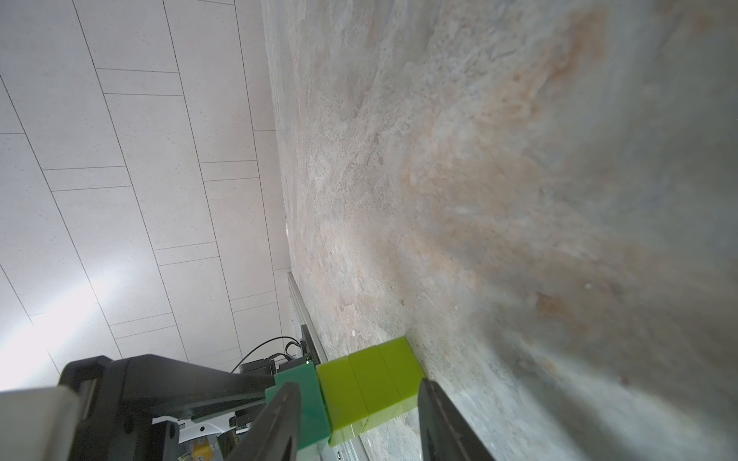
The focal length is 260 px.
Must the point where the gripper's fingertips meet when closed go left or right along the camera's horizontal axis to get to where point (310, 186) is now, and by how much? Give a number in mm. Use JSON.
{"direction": "left", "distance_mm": 64}

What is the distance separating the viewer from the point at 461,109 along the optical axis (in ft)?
0.312

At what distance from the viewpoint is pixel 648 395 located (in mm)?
59

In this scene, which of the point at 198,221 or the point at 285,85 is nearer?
the point at 285,85

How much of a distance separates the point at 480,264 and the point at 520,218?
0.024 m

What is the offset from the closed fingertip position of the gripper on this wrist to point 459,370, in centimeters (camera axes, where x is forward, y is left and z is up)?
(2.6, -4.7, -0.4)

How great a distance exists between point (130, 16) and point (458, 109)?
681mm

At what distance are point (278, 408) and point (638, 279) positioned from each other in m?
0.097

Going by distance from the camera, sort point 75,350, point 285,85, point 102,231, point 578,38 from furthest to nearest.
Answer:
point 75,350 > point 102,231 > point 285,85 > point 578,38

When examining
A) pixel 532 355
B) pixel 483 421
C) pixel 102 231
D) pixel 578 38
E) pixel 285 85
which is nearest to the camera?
pixel 578 38

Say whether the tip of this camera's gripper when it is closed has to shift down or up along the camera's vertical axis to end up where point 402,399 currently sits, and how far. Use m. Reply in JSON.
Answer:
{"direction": "down", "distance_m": 0.027}

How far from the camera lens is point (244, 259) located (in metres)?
0.704

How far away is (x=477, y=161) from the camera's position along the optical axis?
0.092 m

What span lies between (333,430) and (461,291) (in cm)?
8.7

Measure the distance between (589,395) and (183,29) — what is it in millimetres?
735

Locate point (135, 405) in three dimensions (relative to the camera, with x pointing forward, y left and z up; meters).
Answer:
(0.136, 0.118, -0.079)

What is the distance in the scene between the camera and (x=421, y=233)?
0.426 feet

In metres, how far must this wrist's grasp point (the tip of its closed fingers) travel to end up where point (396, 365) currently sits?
0.061

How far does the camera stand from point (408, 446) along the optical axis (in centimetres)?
19.0

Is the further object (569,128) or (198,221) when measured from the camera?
(198,221)

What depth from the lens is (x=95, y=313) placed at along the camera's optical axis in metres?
0.614

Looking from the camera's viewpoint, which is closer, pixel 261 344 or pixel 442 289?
pixel 442 289

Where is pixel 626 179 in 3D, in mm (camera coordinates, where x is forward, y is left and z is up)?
(57, -59, 13)

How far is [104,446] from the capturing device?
12.1 cm

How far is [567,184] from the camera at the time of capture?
0.221ft

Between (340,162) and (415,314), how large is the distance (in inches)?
5.30

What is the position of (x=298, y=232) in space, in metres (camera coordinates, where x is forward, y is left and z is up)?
(0.498, 0.115, 0.020)
